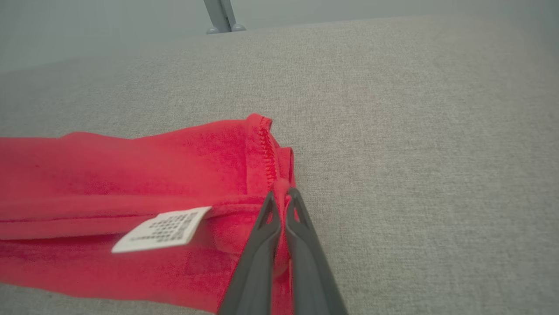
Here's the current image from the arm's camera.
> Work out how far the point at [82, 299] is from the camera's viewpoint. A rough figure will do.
13cm
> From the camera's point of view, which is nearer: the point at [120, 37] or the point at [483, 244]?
The point at [483, 244]
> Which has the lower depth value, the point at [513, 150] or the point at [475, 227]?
The point at [475, 227]
